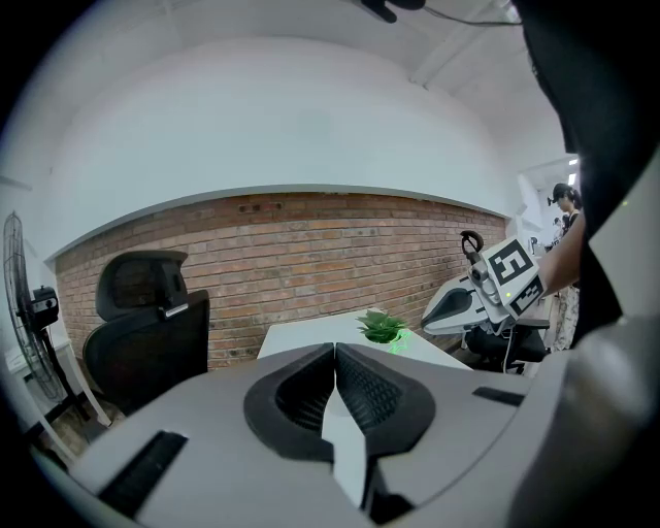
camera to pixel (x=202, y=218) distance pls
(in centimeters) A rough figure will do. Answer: 67
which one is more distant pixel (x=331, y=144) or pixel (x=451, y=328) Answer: pixel (x=331, y=144)
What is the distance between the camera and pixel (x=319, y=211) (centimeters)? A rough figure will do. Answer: 84
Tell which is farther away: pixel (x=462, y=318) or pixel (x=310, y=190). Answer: pixel (x=310, y=190)
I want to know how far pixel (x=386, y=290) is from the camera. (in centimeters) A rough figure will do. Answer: 98
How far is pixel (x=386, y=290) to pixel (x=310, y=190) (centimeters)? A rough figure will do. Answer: 75
